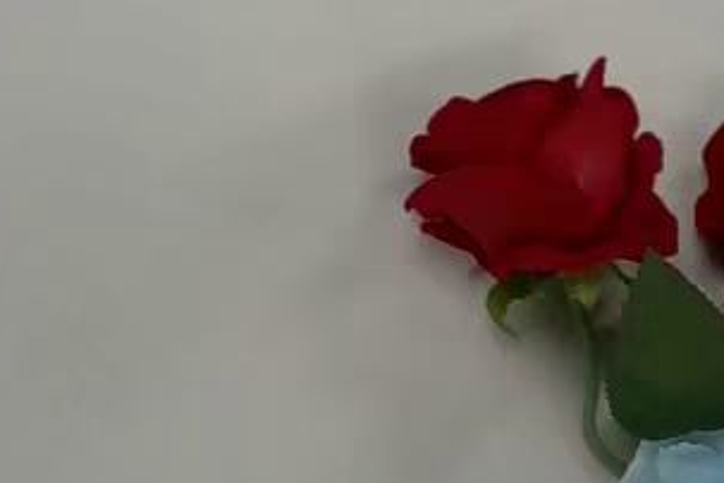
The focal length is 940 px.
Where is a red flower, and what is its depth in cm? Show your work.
Location: (534, 175)
Opposite edges: (516, 84), (552, 272)
Apparent size = √((552 − 516)² + (272 − 84)²) = 191 px
Real size ≈ 6.1 cm
Depth = focal length × real size ÷ apparent size = 940 × 6.1 ÷ 191 = 30.0 cm
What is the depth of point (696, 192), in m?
0.374
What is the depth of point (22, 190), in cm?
29.3
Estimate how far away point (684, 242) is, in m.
0.361
